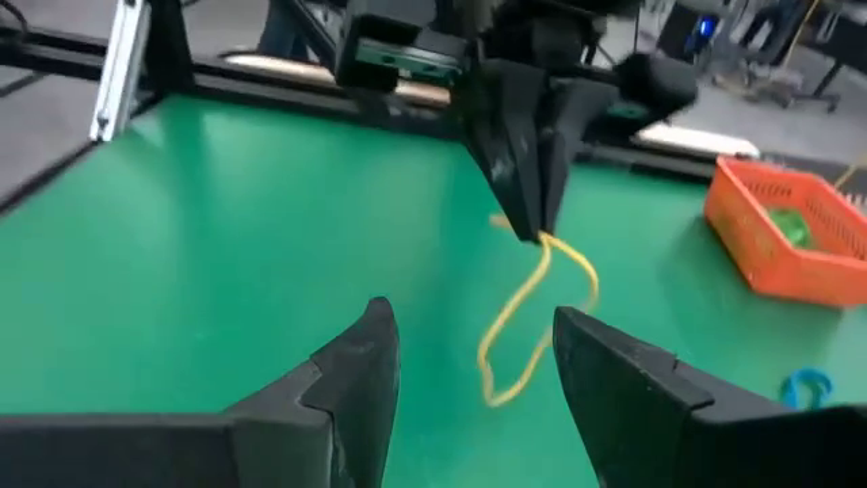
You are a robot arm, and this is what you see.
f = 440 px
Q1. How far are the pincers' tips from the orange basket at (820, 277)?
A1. About 15.1in from the orange basket.

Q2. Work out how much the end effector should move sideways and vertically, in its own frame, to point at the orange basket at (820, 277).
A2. Move the gripper 11.6in to the right and 3.6in down.

